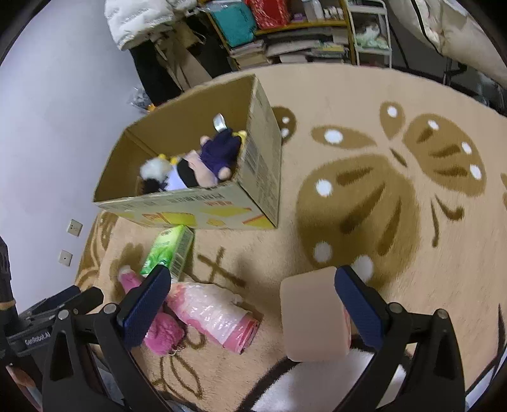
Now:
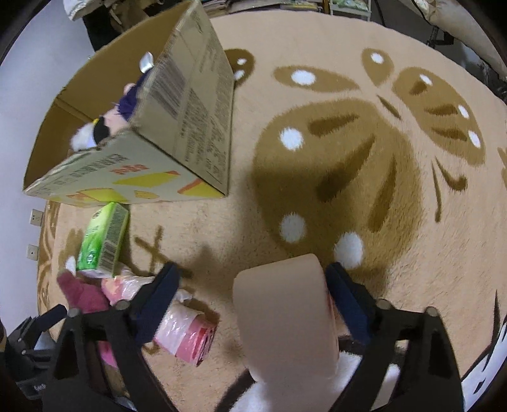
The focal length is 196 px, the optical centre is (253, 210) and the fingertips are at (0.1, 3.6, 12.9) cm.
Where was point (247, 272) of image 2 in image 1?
[290, 278]
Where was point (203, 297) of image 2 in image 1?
[252, 301]
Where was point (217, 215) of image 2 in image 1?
[268, 241]
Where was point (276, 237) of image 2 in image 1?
[310, 258]
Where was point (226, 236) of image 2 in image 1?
[274, 256]
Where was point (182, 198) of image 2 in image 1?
[242, 228]
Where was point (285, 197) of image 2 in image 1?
[318, 230]
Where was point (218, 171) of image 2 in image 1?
[272, 210]
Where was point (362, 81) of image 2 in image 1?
[378, 137]
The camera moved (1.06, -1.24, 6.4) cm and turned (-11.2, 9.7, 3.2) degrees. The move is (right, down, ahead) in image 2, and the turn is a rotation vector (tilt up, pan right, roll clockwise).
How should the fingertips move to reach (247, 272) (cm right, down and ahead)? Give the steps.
Same point in image 1: (290, 278)
Lens distortion: too large to triangulate
Estimated depth ~ 11.0 cm
Right of the camera = (x - centre x) * depth / focal length = (247 - 253) * 11.0 / 196 = -0.3 cm
Down from the camera = (y - centre y) * depth / focal length = (272 - 210) * 11.0 / 196 = 3.5 cm
Offset = (right, down, depth) - fingertips = (-0.3, 3.5, 11.0) - (0.1, 3.6, 12.9) = (-0.4, -0.1, -1.9) cm
Would closing now pinch that exact spot? yes
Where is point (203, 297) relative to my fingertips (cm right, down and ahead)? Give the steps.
Same point in image 1: (252, 301)
Lens distortion: small
Corrected for the turn = (252, 301) rotated by (11.2, -9.7, -3.2) degrees = (223, 259)
Shift in y = 259 - 297 = -38 px
Pixels from centre = 259 - 210 = 49 px
Depth = (focal length * move down - pixels from centre * move ahead) / shift = (196 * (-1.24) - 49 * 6.4) / (-38) = (-243.04 - 313.6) / (-38) = -556.64 / (-38) = 14.6 cm
Right of the camera ~ -4.1 cm
Down from the camera ~ 7.2 cm
Offset = (right, down, depth) - fingertips = (-4.1, 7.2, 14.6) - (0.1, 3.6, 12.9) = (-4.2, 3.6, 1.7) cm
Would closing now pinch that exact spot? no
